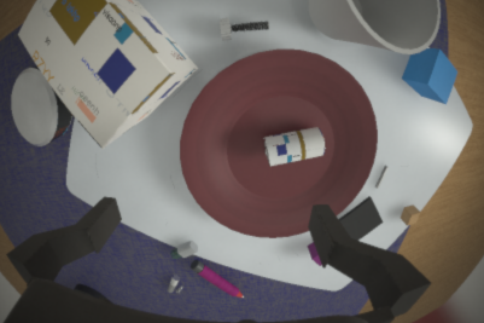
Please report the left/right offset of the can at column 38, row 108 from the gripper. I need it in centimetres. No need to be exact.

19 centimetres to the left

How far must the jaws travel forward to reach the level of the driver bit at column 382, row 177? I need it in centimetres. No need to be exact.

11 centimetres

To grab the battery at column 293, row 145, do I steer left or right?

right

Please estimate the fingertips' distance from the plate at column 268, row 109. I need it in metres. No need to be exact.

0.12 metres

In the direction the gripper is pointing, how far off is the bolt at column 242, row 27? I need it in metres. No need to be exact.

0.09 metres

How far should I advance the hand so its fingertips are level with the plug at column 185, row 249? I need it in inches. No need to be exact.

4 inches

